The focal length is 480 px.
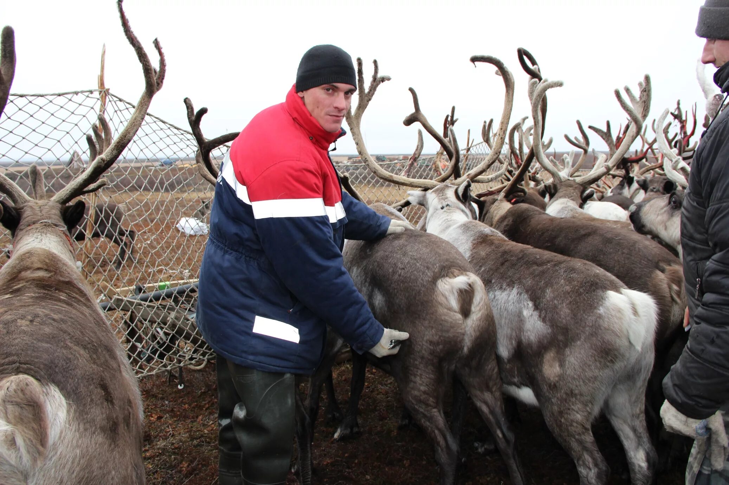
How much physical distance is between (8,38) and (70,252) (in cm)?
119

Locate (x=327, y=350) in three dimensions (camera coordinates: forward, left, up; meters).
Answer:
(2.93, 0.23, -0.67)

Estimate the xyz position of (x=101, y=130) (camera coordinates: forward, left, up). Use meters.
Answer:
(3.82, 2.11, 0.90)

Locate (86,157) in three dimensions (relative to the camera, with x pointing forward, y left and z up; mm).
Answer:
(3746, 2177, 666)

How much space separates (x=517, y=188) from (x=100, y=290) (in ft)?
13.8

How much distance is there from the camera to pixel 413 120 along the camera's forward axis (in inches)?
191

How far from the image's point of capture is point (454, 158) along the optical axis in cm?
452

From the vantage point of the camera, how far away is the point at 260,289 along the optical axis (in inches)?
73.9

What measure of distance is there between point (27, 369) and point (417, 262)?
1767 millimetres

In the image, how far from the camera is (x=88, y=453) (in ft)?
5.26

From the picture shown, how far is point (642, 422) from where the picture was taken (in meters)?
2.46

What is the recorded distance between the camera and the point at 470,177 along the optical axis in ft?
14.8

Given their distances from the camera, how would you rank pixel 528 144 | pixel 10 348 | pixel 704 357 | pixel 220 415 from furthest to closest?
pixel 528 144 → pixel 220 415 → pixel 10 348 → pixel 704 357

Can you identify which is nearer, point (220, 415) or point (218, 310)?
point (218, 310)

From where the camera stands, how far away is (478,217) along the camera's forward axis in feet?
18.2

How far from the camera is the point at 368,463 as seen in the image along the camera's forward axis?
3146 mm

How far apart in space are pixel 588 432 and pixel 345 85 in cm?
203

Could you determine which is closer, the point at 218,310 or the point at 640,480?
the point at 218,310

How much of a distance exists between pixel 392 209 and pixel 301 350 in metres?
2.30

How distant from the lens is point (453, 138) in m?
4.44

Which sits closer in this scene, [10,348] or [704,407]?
[704,407]

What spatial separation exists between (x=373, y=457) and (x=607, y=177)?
9961mm

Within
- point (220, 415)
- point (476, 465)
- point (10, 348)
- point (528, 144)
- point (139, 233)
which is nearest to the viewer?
point (10, 348)
